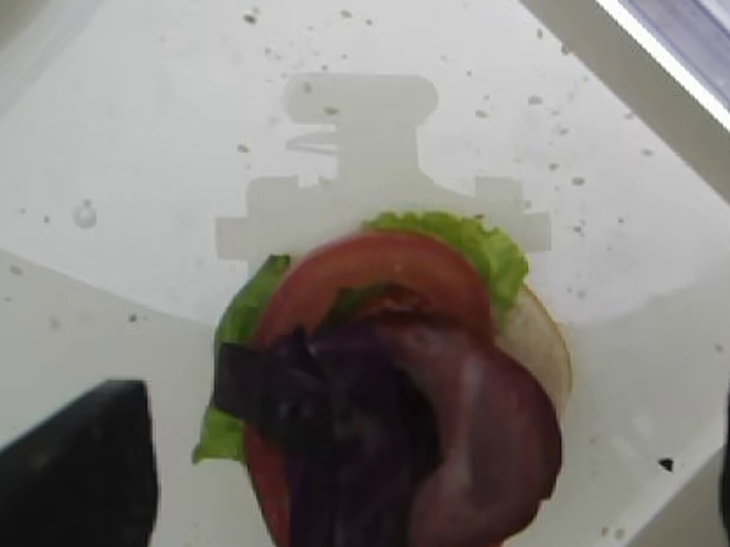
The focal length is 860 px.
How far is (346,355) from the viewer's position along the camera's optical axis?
7.50 inches

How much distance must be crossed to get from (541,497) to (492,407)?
0.078 feet

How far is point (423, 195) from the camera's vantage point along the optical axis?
0.226 meters

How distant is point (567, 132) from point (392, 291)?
0.065 meters

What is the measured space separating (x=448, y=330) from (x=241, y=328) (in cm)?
5.4

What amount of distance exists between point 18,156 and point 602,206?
151mm

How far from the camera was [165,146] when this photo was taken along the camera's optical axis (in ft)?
0.737

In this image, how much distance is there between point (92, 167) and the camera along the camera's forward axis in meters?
0.226

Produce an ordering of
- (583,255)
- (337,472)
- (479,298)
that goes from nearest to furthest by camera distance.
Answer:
(337,472), (479,298), (583,255)

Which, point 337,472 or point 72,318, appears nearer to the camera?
point 337,472

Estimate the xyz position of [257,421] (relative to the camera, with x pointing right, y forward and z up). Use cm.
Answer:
(-2.3, 19.3, -3.2)

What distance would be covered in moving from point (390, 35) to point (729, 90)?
87 millimetres

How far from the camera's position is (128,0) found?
21.7 centimetres

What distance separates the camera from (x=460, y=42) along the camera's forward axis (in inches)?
8.59

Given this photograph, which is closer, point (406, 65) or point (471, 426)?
point (471, 426)

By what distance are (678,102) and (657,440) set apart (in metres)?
0.095

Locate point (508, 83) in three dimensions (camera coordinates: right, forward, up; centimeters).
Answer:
(3.7, 22.0, 5.0)

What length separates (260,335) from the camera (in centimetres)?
20.9

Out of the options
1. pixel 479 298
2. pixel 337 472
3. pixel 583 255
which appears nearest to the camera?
pixel 337 472

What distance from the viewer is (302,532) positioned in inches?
7.31

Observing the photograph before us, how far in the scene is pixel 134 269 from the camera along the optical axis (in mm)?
231

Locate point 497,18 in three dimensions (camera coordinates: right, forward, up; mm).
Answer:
(34, 217, 66)
